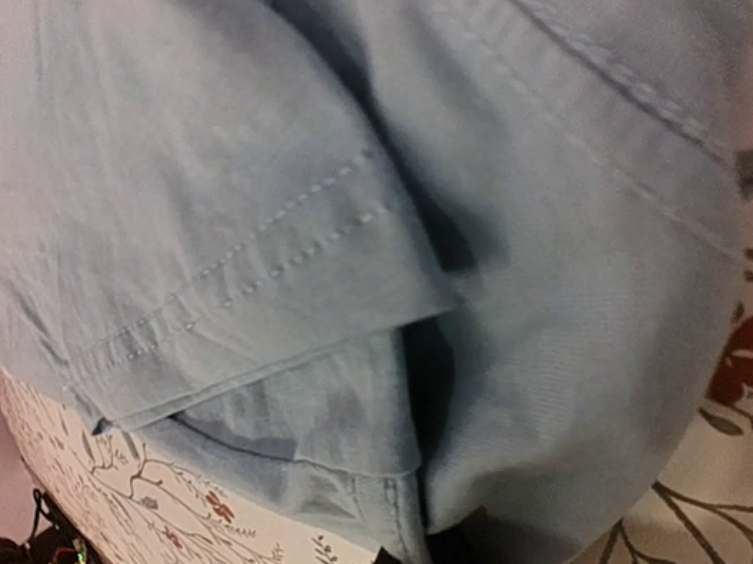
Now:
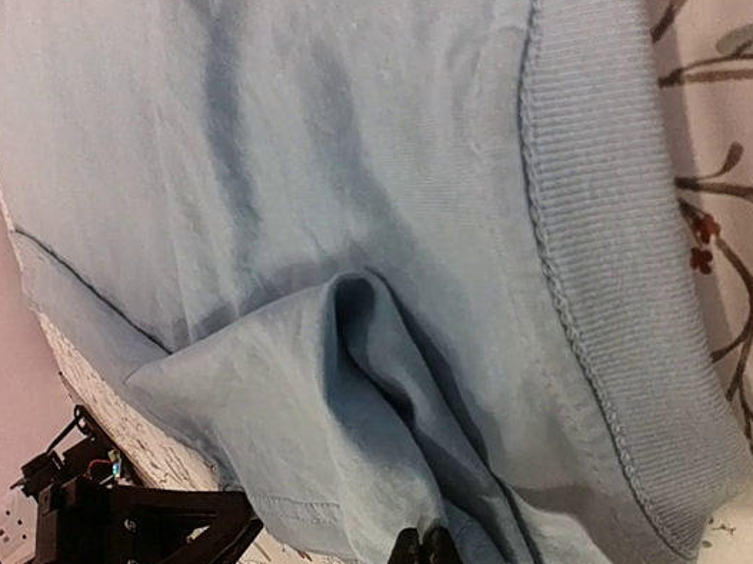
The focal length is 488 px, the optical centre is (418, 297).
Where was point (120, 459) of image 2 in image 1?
[86, 548]
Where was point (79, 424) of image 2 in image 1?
[42, 510]
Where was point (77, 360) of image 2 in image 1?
[36, 450]
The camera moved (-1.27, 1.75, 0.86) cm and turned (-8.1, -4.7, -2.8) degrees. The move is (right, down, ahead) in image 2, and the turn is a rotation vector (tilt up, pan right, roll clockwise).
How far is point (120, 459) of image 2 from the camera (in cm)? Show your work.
Same point in image 1: (86, 548)
Lens distortion: too large to triangulate
Depth: about 49.4 cm
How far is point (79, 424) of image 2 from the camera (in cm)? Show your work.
Same point in image 1: (42, 510)
Lens distortion: too large to triangulate
Depth: about 57.5 cm
